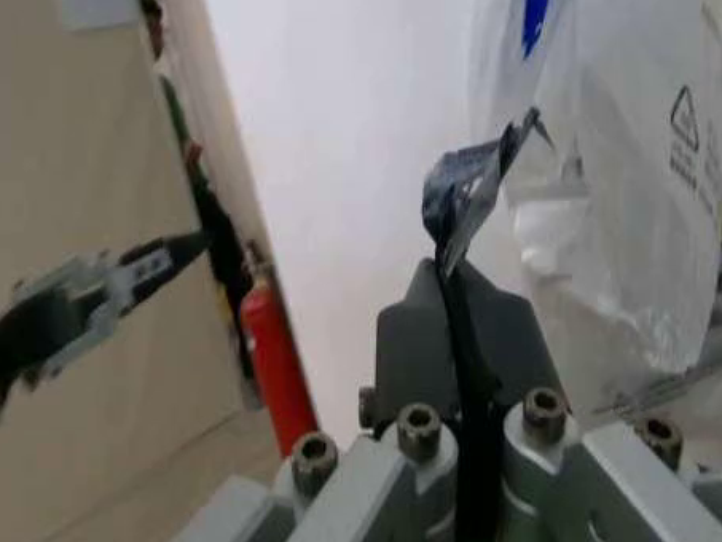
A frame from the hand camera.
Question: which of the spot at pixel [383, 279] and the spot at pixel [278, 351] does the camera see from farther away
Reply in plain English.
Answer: The more distant is the spot at pixel [278, 351].

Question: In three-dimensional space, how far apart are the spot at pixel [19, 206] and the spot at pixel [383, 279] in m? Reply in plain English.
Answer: Approximately 1.77m.

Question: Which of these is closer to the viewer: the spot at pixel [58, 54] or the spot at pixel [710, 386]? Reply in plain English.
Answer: Going with the spot at pixel [710, 386].

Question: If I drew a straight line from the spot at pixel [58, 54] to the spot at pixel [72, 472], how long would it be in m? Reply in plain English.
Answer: Around 1.24m, point to point.

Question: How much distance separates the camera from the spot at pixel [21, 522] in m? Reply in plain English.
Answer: Roughly 1.91m.

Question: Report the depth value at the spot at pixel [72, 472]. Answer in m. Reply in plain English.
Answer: It's 2.02m away.

